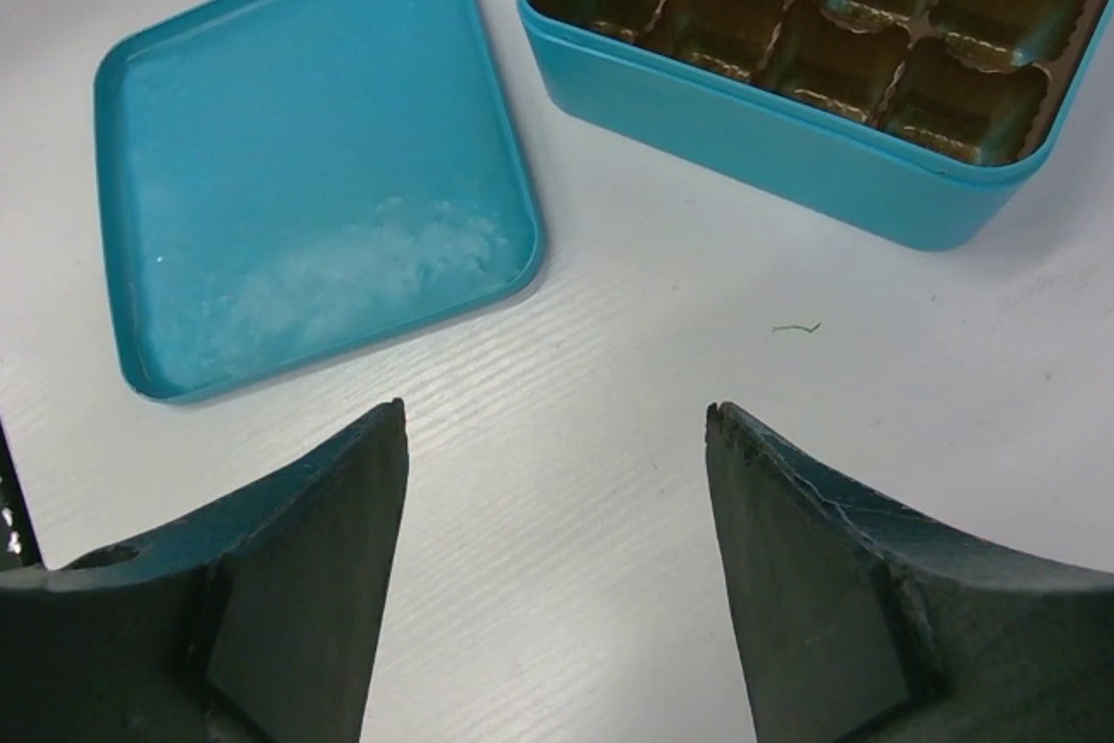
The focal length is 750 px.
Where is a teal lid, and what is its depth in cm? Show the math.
Pixel: (301, 174)
Opposite edges: (102, 230), (505, 95)
Apparent size = sqrt((505 - 102)^2 + (230 - 95)^2) = 425 px
Real size ≈ 19.1 cm
Distance from the camera = focal length * real size / apparent size = 750 * 19.1 / 425 = 33.7 cm
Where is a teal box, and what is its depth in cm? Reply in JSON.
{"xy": [800, 140], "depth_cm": 24.1}
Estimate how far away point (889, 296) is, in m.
0.268
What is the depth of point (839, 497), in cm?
9.5
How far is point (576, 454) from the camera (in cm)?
27.5
